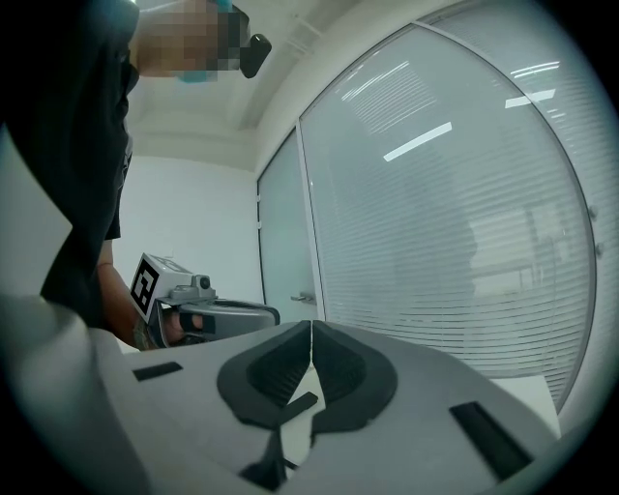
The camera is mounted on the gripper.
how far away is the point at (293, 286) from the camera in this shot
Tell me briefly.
Looking through the camera, the point at (293, 286) is about 102.9 centimetres away.
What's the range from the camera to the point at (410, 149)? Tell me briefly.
The point at (410, 149) appears at a camera distance of 41.5 centimetres.
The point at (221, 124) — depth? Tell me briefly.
The depth of the point at (221, 124) is 165.8 centimetres.
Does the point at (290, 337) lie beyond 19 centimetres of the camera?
no
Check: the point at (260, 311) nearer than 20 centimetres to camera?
yes
